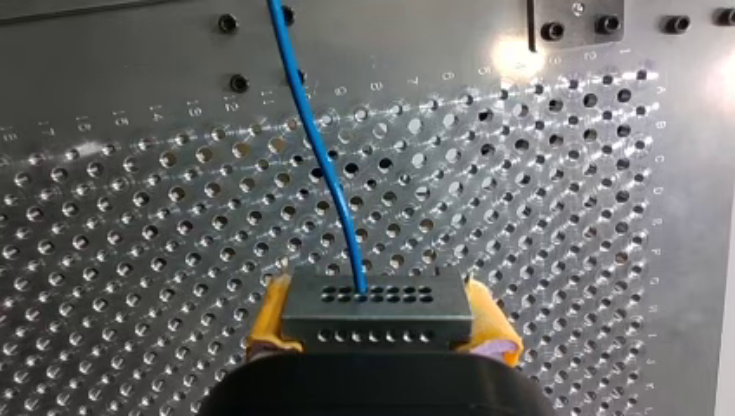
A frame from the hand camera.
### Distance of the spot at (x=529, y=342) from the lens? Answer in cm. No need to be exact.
Roughly 34 cm.

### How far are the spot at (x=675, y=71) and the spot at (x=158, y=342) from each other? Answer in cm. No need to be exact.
Estimated: 35 cm.

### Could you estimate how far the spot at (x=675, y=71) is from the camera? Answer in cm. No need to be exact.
Approximately 30 cm.

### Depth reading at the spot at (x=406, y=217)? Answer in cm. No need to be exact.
Around 31 cm.

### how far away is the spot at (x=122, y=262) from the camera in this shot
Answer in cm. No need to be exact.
It's about 31 cm away.

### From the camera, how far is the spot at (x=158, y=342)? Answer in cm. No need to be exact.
It's 33 cm away.

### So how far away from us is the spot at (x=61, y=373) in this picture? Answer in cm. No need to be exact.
Somewhere near 33 cm.

